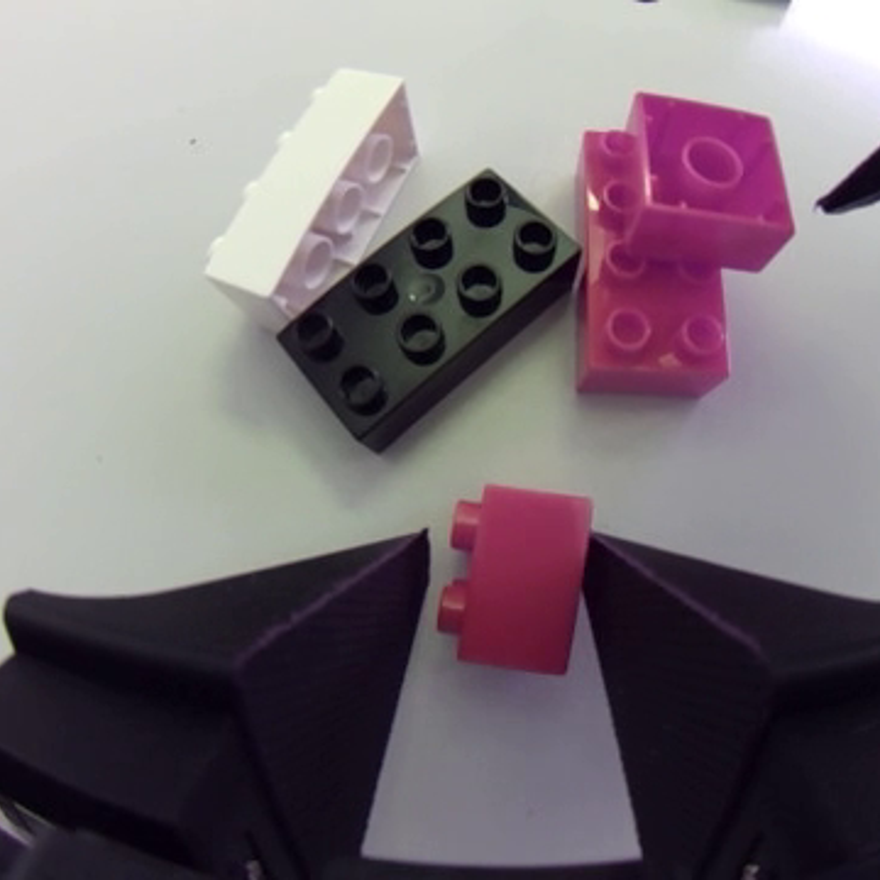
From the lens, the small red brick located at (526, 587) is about 88 mm away.
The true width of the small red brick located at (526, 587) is 19 mm.
